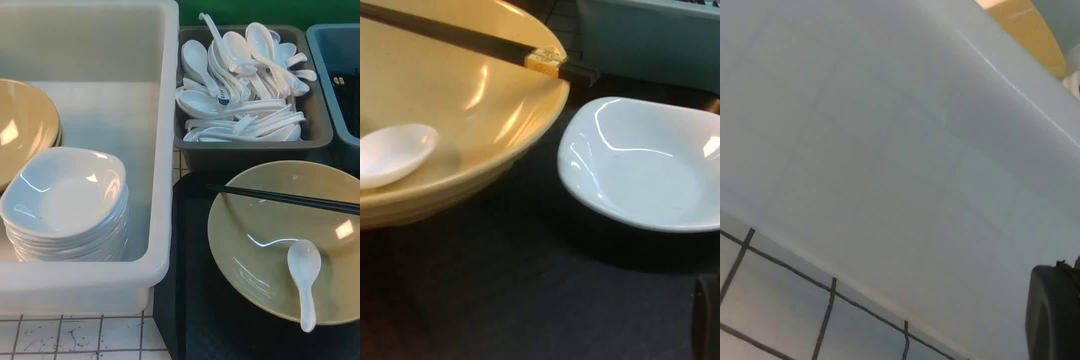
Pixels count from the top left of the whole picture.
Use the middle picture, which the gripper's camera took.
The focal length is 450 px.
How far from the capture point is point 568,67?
0.230 m

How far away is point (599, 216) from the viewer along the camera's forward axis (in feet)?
0.843

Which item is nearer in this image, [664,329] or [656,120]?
[664,329]

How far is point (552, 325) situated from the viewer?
209 mm

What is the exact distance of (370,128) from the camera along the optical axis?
308mm

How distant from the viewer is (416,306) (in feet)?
0.731

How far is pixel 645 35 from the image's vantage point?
320 millimetres

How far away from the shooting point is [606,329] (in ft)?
0.674

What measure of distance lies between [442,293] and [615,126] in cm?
14.1

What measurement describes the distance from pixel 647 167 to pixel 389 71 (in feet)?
0.581

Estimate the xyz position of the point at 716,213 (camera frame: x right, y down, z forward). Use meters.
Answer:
(0.092, 0.018, 0.227)

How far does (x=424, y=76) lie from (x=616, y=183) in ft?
0.474

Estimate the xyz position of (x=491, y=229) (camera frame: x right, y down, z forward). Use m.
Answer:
(-0.027, 0.027, 0.255)

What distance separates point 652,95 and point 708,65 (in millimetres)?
46

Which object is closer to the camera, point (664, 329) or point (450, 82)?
point (664, 329)

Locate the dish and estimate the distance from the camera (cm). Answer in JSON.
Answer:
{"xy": [659, 165], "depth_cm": 27.9}

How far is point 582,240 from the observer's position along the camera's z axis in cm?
24.5
